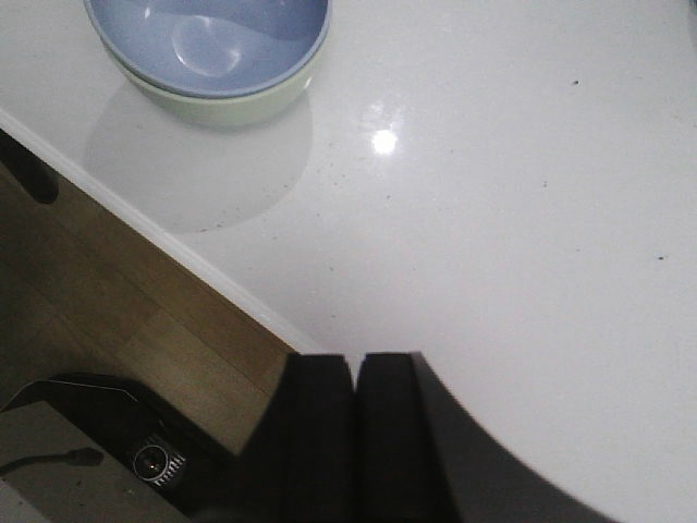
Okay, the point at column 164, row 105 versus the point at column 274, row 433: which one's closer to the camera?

the point at column 274, row 433

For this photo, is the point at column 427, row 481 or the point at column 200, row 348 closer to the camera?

the point at column 427, row 481

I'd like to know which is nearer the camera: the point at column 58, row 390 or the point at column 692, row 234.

the point at column 692, row 234

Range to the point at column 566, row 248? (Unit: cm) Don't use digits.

thirty-four centimetres

